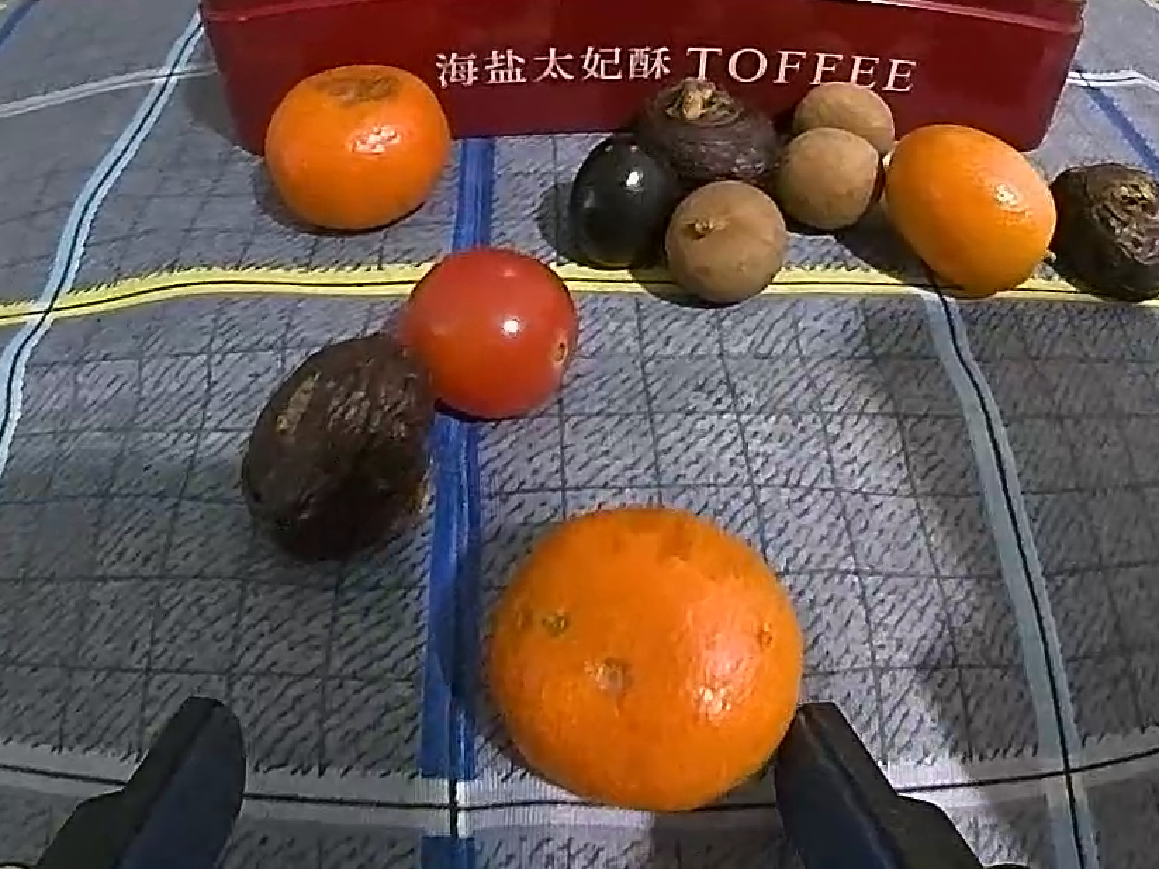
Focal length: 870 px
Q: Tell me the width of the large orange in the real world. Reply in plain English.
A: roughly 1.6 in
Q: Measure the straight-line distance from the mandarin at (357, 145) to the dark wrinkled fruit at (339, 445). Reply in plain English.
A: Around 2.9 in.
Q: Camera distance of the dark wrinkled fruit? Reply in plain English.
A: Approximately 5.2 in.
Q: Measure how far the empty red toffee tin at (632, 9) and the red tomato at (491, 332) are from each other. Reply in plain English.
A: Approximately 3.7 in.
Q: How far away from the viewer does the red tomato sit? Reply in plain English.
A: 5.7 in from the camera.
